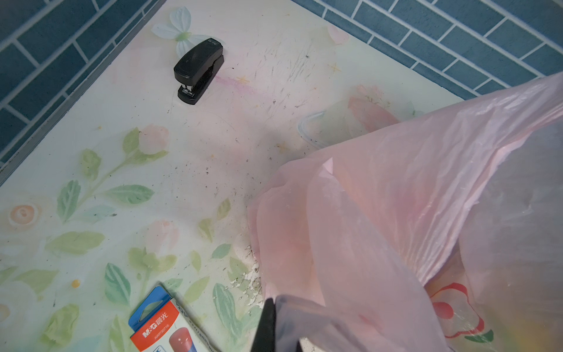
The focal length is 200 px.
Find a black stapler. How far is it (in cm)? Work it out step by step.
Position in the image: (196, 69)
Endpoints: (177, 95), (216, 40)
Size in pixels = √((216 - 177)² + (95 - 40)²) = 67 px
Real size ≈ 10.5 cm
Depth = focal length × real size / size in pixels = 200 × 10.5 / 67 = 31.3 cm
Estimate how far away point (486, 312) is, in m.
0.201
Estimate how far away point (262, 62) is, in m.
0.377
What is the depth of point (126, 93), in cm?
30.0
